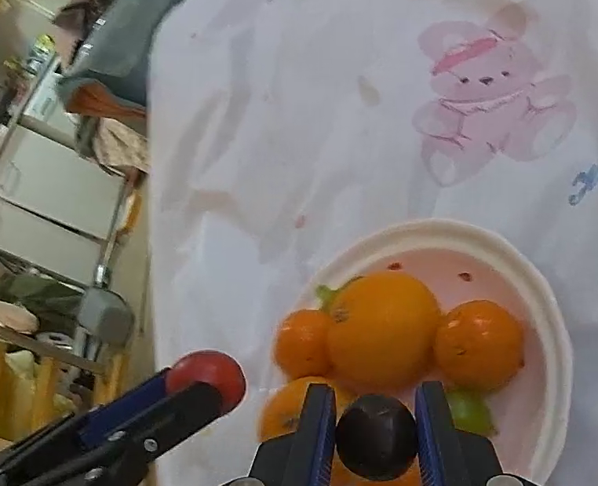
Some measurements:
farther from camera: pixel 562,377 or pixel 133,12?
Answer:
pixel 133,12
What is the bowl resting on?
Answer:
A white cloth with a pink teddy bear print
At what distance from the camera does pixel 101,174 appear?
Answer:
104.4 in
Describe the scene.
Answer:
A gripper holds a dark round object over a pale bowl of orange and green fruit. The bowl sits on a white cloth printed with a pink teddy bear. A round red object is near the gripper's left side, and a cluttered room shows at the left edge.
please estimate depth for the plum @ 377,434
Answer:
4.1 in
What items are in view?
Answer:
Orange and green fruit, a bowl, a dark round object, a red round object, a printed cloth, a gripper
